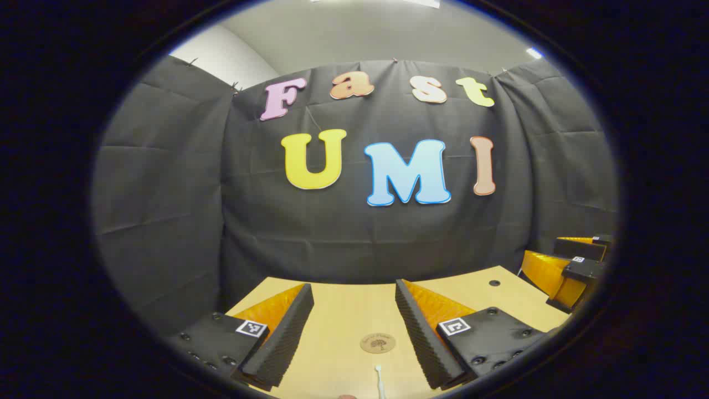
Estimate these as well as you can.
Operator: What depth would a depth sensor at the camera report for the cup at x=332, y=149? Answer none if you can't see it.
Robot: none
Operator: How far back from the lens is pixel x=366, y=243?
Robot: 68 cm
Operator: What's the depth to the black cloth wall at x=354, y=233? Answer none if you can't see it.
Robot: 69 cm
